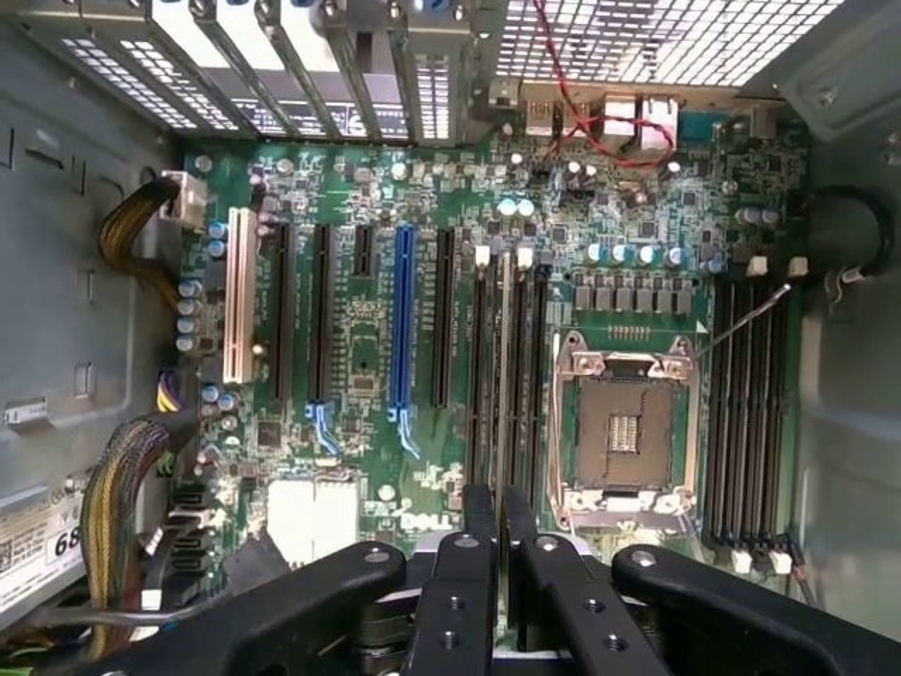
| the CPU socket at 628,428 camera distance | 11.2 in |
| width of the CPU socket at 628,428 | 3.0 in |
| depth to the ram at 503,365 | 11.0 in |
